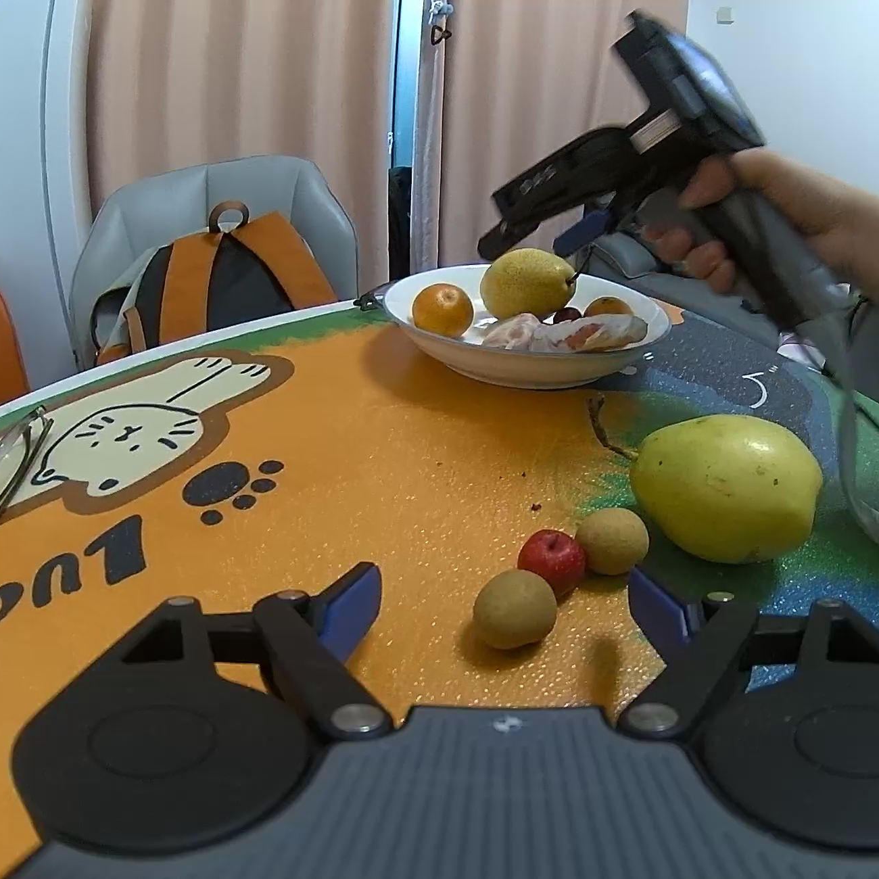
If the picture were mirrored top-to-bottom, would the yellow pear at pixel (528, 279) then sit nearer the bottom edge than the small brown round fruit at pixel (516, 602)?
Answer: yes
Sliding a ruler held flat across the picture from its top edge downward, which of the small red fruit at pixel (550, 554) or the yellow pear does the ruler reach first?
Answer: the yellow pear
